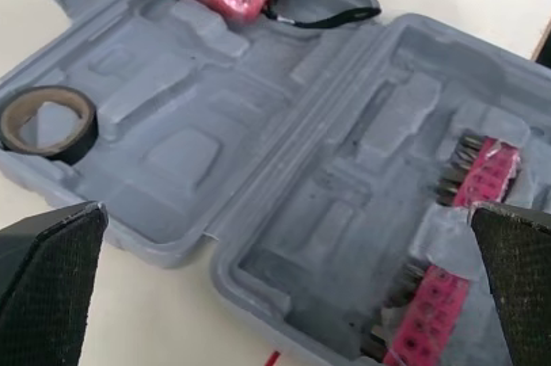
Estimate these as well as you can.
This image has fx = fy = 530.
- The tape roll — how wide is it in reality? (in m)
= 0.045
